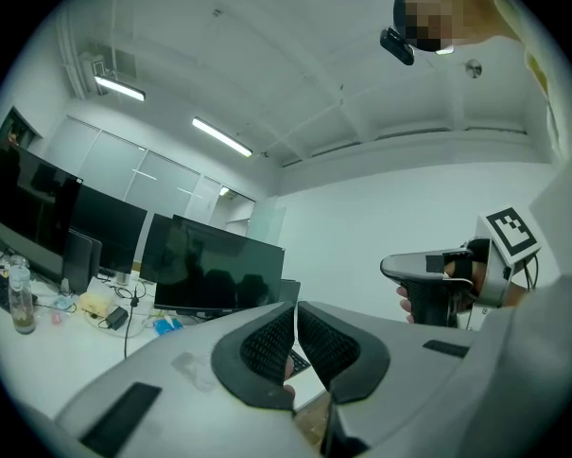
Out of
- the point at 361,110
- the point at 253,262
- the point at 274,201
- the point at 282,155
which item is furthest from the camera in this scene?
the point at 282,155

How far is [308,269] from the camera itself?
2005 millimetres

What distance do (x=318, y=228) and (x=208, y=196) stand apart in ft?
7.501

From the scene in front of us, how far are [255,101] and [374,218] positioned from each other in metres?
2.830

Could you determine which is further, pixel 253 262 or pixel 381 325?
pixel 253 262

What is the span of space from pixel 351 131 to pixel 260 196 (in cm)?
250.4

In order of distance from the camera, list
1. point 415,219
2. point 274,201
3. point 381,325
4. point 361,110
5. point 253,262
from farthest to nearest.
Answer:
point 274,201 > point 361,110 > point 415,219 > point 253,262 > point 381,325

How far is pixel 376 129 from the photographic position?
6.326 ft

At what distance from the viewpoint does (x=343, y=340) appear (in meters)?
0.057

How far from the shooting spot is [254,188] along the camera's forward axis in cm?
345.3

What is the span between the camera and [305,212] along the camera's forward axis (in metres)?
2.472

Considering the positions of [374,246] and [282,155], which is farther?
[282,155]

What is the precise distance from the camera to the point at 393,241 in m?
1.305

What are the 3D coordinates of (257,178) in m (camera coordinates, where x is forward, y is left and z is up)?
(3.501, 0.726, 1.289)

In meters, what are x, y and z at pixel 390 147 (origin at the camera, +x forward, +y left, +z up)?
(1.766, -1.632, 1.315)

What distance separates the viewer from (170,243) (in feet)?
1.474

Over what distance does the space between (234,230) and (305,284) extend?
2.451 metres

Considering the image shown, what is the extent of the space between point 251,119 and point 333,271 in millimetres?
3090

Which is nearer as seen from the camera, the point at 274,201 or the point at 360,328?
the point at 360,328

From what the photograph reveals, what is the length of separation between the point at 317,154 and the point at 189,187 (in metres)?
2.817

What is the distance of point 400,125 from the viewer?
1.624m

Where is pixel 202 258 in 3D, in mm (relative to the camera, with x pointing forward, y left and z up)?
(529, 338, -119)

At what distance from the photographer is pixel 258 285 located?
2.285 ft
